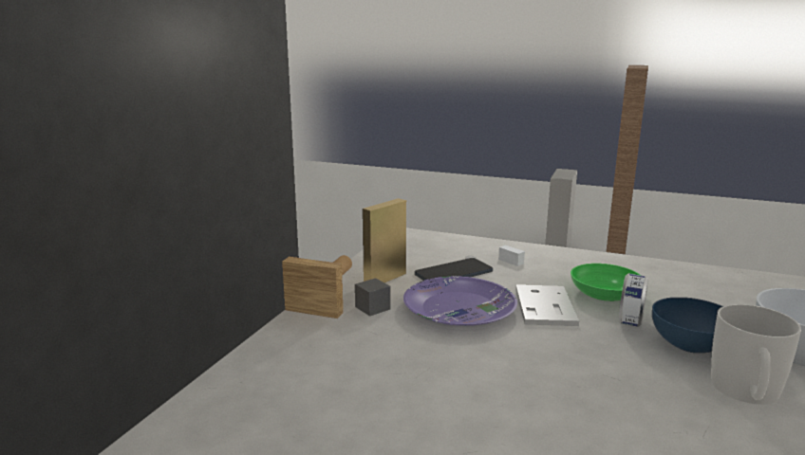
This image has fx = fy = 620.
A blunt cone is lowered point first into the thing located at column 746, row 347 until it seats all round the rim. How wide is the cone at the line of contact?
9.3 centimetres
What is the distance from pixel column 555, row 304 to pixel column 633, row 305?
14.2 centimetres
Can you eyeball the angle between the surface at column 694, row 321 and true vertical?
42 deg
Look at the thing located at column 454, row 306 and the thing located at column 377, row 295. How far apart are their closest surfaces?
2.2 centimetres
